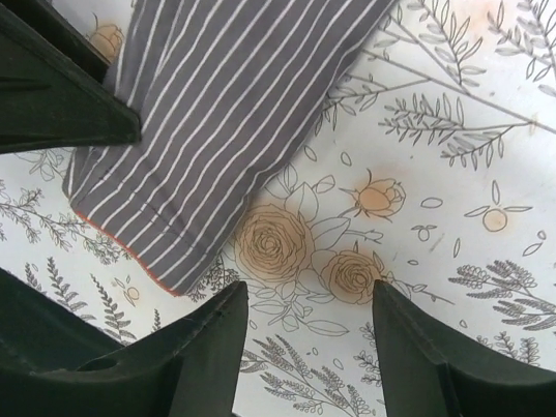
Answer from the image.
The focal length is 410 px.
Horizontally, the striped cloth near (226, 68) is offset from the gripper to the left.
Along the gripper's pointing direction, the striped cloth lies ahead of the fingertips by 7.2 centimeters.
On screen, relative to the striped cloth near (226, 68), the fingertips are lower.
